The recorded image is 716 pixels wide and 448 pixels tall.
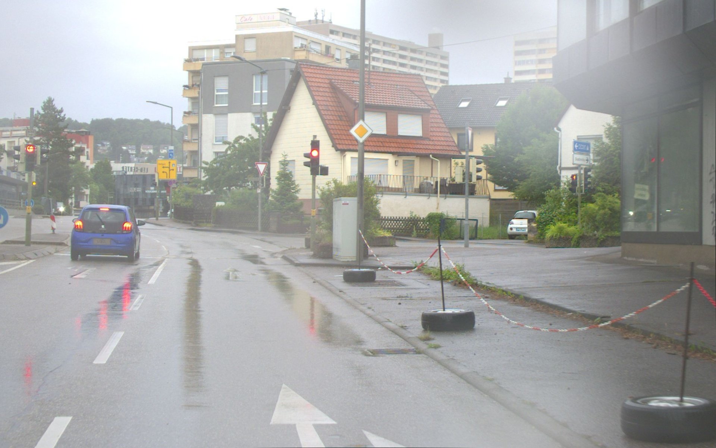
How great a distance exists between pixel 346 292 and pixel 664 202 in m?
7.90

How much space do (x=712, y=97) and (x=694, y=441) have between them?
16.4 metres

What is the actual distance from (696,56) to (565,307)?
609 cm

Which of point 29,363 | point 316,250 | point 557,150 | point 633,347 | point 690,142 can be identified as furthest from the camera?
point 557,150

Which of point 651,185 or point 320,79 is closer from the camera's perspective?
point 651,185

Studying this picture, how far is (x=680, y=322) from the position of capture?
14.8 m

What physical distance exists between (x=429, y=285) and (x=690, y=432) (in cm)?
1491

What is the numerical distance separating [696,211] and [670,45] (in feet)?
15.4

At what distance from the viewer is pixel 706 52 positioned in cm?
2054

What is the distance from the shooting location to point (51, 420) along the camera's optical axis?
343 inches

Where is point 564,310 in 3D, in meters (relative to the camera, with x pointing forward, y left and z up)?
(17.09, -2.79, -1.21)

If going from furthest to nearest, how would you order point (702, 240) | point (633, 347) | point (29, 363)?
1. point (702, 240)
2. point (633, 347)
3. point (29, 363)

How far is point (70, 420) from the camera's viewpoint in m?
8.68

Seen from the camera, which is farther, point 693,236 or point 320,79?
point 320,79

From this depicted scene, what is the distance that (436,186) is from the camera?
228ft

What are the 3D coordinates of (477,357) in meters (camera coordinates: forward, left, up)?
(12.40, -1.18, -1.32)

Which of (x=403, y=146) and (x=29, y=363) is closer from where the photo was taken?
(x=29, y=363)

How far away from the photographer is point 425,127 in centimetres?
7013

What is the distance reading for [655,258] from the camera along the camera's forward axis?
84.8ft

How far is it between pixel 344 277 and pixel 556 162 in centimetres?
4117

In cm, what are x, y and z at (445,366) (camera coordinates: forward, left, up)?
(1195, -84, -136)

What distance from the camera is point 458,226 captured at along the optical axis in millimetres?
59605

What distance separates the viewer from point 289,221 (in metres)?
65.0
